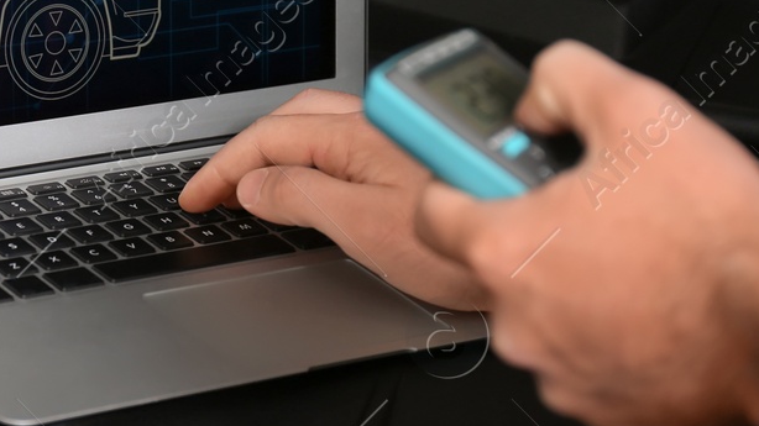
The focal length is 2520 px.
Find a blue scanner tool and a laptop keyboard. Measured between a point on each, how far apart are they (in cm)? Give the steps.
Blue scanner tool: at (464, 116), depth: about 83.0 cm
Laptop keyboard: at (57, 238), depth: about 106.4 cm
Difference across the image: about 15.7 cm
Depth difference = 106.4 - 83.0 = 23.4 cm
Distance = sqrt(difference across the image^2 + depth difference^2) = sqrt(15.7^2 + 23.4^2) = 28.2 cm
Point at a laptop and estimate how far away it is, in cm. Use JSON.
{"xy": [52, 17], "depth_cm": 111.6}
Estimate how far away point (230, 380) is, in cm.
98.3
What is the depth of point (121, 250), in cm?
106.4
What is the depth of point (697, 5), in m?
1.304
